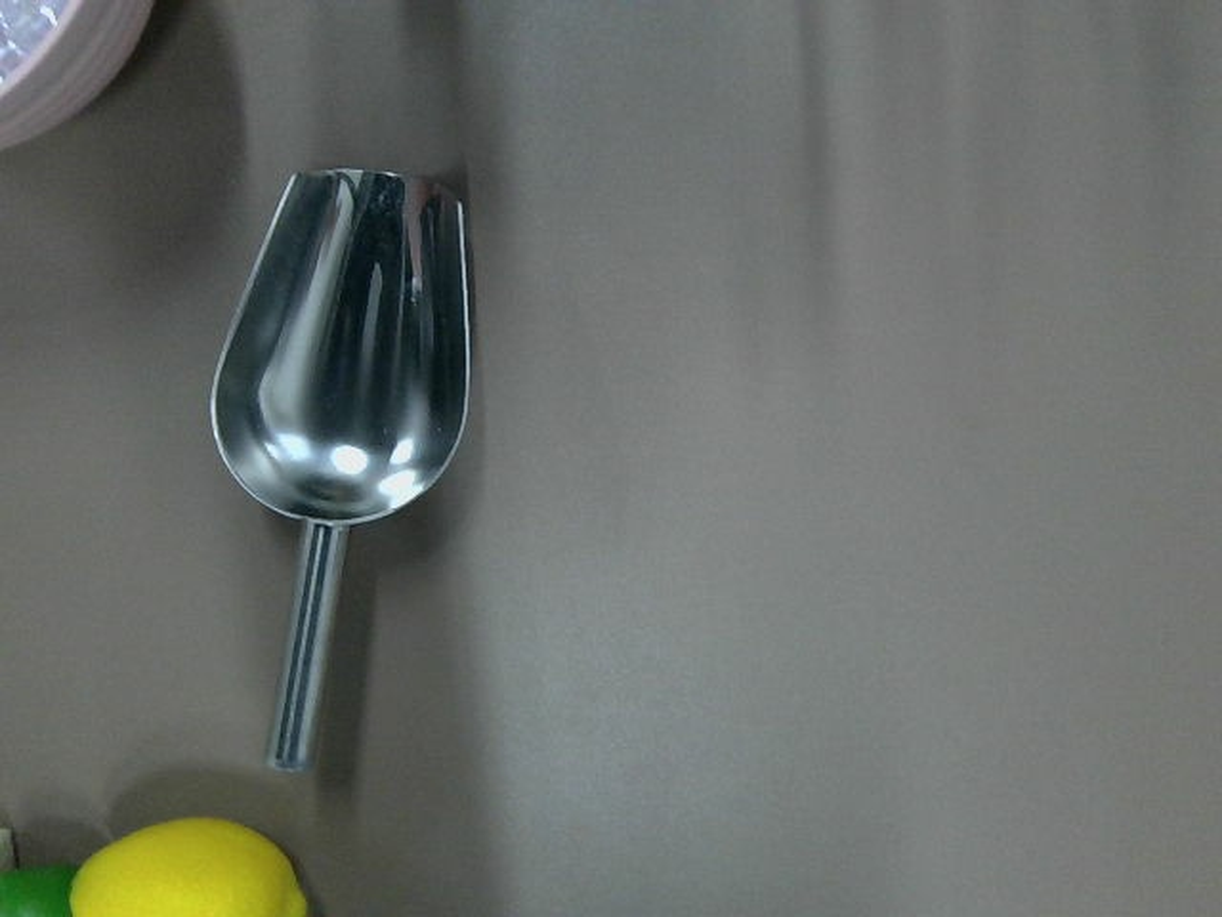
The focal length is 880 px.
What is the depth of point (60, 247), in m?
0.373
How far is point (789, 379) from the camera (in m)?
0.382
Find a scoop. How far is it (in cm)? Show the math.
Location: (346, 358)
Endpoints: (213, 422), (413, 498)
Size in pixels = sqrt((413 - 213)^2 + (498 - 422)^2) = 214 px
Physical size ≈ 8.1 cm
Depth = focal length * physical size / size in pixels = 880 * 8.1 / 214 = 33.3 cm
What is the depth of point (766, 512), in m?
0.386
